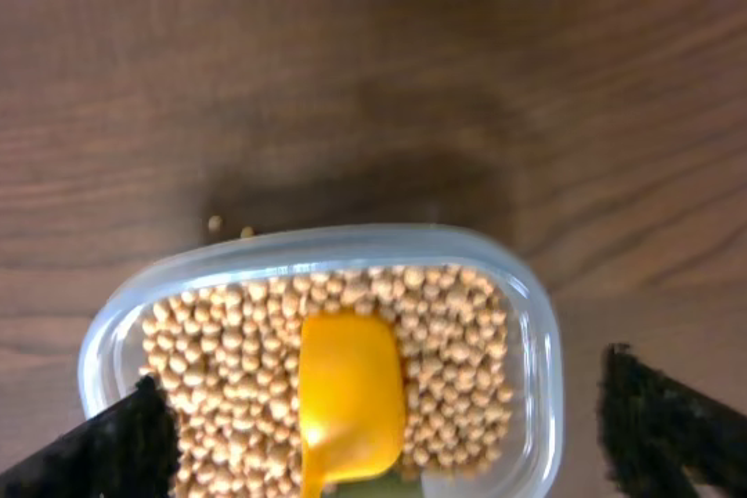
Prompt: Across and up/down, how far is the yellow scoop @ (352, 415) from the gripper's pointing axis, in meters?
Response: left 0.007 m; down 0.045 m

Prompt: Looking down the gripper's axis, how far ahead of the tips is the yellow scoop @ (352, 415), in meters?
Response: 0.044 m

